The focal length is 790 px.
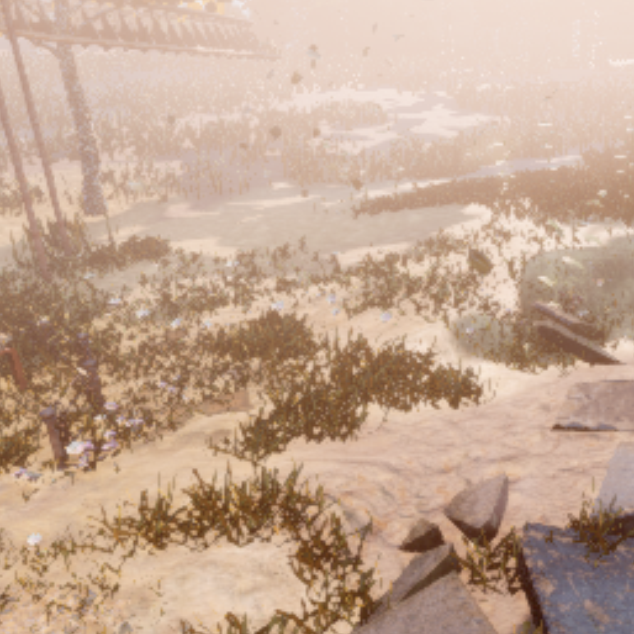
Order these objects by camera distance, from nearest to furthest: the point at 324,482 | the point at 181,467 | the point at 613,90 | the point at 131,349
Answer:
the point at 324,482 < the point at 181,467 < the point at 131,349 < the point at 613,90

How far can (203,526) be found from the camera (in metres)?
7.98

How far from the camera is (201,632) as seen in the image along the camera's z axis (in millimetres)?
6264

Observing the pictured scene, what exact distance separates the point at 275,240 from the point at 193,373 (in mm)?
10826

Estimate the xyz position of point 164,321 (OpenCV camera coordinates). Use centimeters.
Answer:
(-282, 8, 1665)

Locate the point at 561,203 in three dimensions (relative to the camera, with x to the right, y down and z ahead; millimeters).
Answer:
(5885, -2734, 18172)

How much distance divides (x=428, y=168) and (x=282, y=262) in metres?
15.5

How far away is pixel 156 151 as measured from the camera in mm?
41448

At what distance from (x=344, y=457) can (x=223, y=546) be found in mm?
2140

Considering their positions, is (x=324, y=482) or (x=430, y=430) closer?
(x=324, y=482)

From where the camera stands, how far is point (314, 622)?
20.8 feet

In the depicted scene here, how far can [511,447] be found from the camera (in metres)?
8.94

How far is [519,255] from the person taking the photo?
14.9m

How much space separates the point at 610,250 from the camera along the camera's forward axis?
14.1 m

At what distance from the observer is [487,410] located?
399 inches

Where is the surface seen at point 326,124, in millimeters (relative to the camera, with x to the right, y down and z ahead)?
(866, -11169, 46564)

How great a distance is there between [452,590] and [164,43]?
33.9 meters

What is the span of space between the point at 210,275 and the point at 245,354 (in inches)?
277

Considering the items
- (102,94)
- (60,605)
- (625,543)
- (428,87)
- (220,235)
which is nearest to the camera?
(625,543)

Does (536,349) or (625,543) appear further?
(536,349)

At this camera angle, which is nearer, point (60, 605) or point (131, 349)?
point (60, 605)

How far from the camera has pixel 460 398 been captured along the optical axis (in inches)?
412

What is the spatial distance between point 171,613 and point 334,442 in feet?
11.6
